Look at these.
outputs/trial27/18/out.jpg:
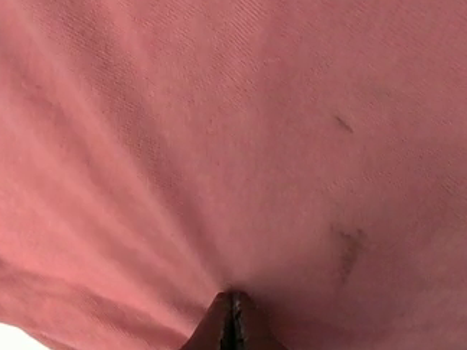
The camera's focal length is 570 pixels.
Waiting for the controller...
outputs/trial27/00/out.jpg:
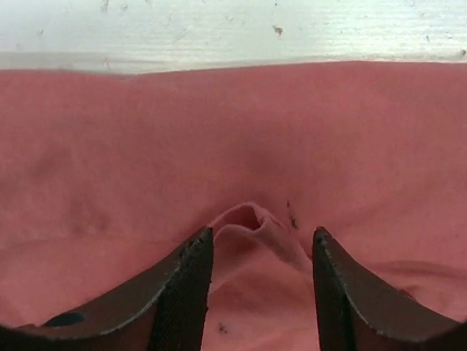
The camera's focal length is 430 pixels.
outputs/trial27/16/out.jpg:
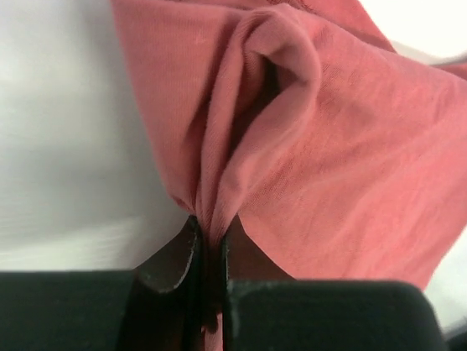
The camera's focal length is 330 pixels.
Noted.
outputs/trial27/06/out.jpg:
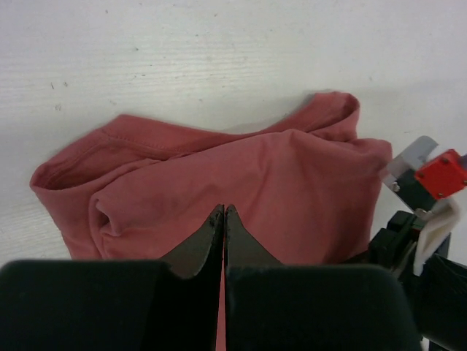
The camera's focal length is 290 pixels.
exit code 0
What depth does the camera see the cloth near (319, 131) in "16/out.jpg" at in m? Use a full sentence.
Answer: The range from the camera to the cloth near (319, 131) in "16/out.jpg" is 0.160 m.
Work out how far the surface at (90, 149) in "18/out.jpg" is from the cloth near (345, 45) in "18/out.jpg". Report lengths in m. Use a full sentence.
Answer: The 3D distance between the surface at (90, 149) in "18/out.jpg" and the cloth near (345, 45) in "18/out.jpg" comes to 0.065 m.
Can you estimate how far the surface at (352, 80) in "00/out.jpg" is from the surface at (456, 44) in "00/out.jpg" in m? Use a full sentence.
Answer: The straight-line distance between the surface at (456, 44) in "00/out.jpg" and the surface at (352, 80) in "00/out.jpg" is 0.046 m.
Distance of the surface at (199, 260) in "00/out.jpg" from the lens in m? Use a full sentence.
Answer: The scene depth at the surface at (199, 260) in "00/out.jpg" is 0.121 m.
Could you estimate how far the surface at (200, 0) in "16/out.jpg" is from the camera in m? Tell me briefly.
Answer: The surface at (200, 0) in "16/out.jpg" sits 0.118 m from the camera.
